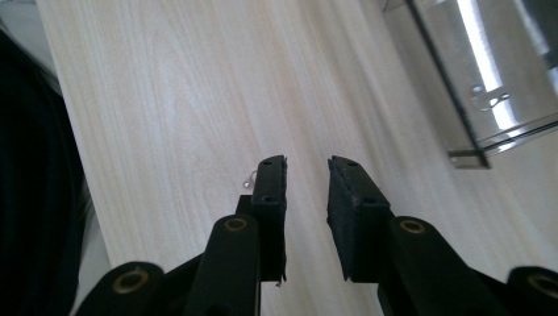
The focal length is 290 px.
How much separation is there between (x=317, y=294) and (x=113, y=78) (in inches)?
6.84

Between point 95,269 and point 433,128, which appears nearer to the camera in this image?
point 433,128

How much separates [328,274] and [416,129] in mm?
93

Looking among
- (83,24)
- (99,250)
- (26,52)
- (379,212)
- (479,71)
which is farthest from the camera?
(26,52)

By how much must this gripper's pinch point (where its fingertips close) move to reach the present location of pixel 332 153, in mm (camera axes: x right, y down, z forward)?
(21, -9, 47)

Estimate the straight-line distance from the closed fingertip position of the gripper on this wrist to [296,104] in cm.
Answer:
6.2

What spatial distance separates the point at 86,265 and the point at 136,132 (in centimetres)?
15.2

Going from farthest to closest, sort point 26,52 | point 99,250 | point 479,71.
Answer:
1. point 26,52
2. point 99,250
3. point 479,71

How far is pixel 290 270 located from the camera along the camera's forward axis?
0.518 feet

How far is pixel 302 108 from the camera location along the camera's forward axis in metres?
0.162

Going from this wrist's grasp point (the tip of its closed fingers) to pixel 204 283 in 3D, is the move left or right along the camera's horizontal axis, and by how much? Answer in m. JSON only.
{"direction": "left", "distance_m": 0.022}

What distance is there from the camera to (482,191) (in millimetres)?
152

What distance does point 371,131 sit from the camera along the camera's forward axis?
0.519ft

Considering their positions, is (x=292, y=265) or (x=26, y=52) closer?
(x=292, y=265)

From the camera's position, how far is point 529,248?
14.8cm

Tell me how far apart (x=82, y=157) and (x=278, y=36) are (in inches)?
5.42

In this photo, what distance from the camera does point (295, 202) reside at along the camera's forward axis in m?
0.160

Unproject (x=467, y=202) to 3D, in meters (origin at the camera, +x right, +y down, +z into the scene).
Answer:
(0.101, 0.024, 0.152)

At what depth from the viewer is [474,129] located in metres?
0.153

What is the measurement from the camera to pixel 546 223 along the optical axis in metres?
0.148

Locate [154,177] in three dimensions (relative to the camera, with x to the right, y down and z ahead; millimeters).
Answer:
(-73, 11, 167)

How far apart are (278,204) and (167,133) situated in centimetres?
11.8

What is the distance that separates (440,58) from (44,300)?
34.3cm

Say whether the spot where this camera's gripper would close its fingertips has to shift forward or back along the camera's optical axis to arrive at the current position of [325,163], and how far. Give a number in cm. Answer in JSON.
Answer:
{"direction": "forward", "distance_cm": 4.7}

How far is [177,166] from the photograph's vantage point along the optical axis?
0.166 m

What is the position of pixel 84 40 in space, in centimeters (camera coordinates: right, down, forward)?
(-12.0, -7.3, 17.6)

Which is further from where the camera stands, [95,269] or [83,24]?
[95,269]
